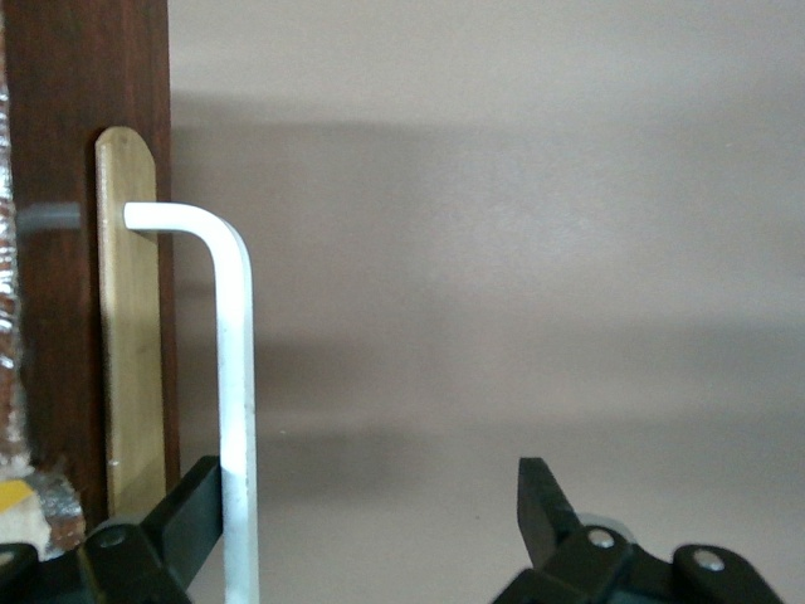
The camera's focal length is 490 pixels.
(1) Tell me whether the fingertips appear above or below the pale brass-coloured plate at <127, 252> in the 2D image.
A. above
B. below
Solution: B.
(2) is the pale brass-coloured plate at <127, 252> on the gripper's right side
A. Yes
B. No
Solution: B.
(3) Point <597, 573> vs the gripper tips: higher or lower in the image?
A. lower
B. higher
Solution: A.
